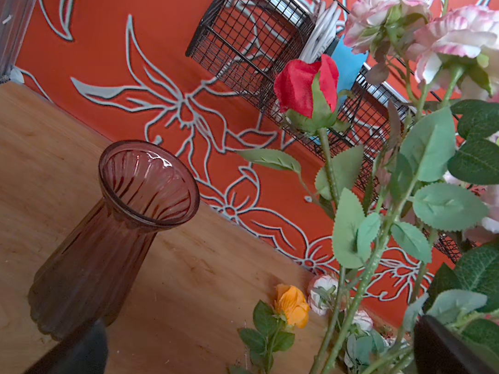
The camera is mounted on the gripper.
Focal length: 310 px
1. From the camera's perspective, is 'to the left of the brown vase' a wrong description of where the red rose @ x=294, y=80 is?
yes
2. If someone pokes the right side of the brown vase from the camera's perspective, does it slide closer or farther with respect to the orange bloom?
farther
